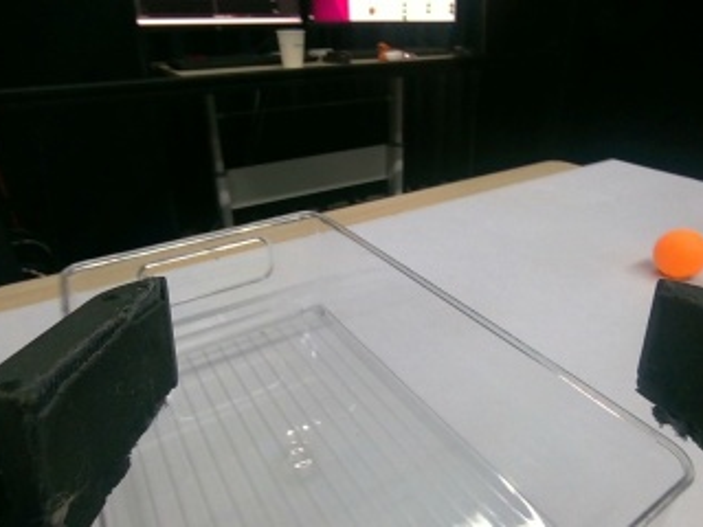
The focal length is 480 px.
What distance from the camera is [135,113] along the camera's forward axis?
4.273ft

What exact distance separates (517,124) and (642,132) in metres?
0.490

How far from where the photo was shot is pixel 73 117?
129.4 centimetres

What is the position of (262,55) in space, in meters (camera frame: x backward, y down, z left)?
(-1.450, -0.630, 0.269)

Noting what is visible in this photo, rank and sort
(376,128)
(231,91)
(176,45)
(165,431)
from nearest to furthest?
(165,431), (231,91), (176,45), (376,128)

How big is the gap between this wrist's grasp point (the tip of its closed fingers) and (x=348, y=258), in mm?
330

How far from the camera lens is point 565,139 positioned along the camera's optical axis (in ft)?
3.737

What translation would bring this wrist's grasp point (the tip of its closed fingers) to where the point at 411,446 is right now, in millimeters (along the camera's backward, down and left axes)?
(-134, 88, -19)

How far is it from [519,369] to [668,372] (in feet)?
0.780

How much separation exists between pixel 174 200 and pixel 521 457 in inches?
53.52

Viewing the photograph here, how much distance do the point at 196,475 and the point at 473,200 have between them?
1.421 ft

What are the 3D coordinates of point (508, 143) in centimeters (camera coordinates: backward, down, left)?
(-142.2, -36.1, -47.4)

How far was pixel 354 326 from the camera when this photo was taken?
34.7cm

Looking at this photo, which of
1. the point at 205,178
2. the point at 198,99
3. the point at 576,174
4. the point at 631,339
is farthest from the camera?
the point at 205,178

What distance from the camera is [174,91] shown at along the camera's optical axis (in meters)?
1.026

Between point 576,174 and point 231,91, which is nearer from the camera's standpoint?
point 576,174

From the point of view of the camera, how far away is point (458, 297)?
1.234ft

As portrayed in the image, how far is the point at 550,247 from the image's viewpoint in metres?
0.451

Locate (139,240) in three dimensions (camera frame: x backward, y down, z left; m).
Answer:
(-1.454, -0.070, 0.639)

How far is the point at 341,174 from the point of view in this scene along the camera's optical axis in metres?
2.017

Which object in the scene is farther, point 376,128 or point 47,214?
point 376,128

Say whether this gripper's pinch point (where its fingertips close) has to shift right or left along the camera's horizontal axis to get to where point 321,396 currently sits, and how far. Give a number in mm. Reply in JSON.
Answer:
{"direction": "left", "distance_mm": 30}

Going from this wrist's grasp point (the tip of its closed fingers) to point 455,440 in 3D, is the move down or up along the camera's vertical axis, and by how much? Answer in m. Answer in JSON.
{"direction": "down", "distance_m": 0.086}

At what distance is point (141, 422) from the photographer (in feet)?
0.247

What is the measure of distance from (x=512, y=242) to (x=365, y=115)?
65.38 inches

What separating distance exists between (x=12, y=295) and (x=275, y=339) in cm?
28.0

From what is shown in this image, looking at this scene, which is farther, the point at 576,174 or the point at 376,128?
the point at 376,128
